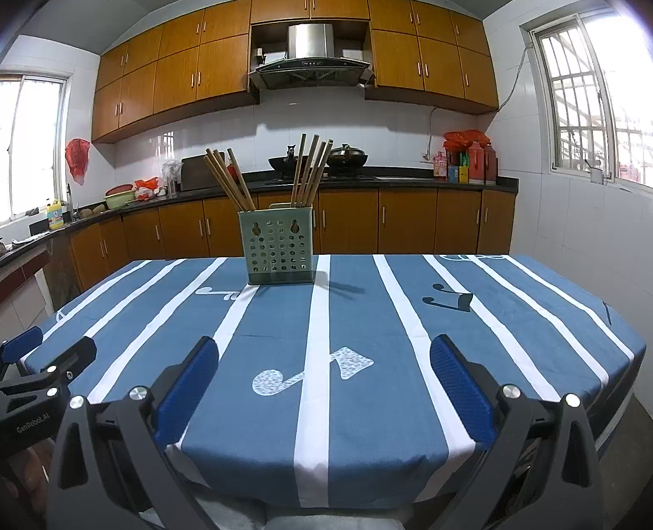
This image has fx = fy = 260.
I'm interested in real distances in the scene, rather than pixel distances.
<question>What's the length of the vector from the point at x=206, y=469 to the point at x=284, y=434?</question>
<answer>0.3 ft</answer>
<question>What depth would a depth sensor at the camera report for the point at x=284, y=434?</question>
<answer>0.6 ft</answer>
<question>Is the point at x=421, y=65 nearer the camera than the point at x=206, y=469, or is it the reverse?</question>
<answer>The point at x=206, y=469</answer>
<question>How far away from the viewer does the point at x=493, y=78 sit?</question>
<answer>4.6 ft</answer>
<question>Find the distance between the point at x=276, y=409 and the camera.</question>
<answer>0.7 ft</answer>
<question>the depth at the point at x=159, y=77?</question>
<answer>4.3 ft</answer>
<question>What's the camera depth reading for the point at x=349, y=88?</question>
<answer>5.8 ft</answer>
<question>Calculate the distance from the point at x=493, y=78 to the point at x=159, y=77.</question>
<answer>9.0 ft</answer>
